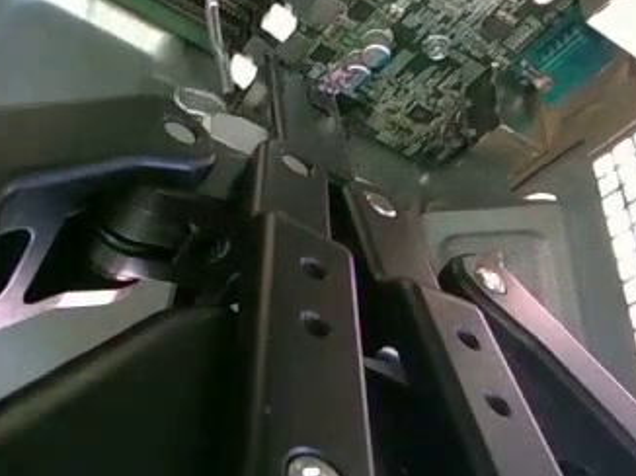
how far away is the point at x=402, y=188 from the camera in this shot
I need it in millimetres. 256 millimetres
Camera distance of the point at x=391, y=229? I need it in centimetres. 12 centimetres
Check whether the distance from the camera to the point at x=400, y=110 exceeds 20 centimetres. yep
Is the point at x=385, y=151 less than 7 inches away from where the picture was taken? nope
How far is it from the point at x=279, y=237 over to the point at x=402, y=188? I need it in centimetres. 16 centimetres
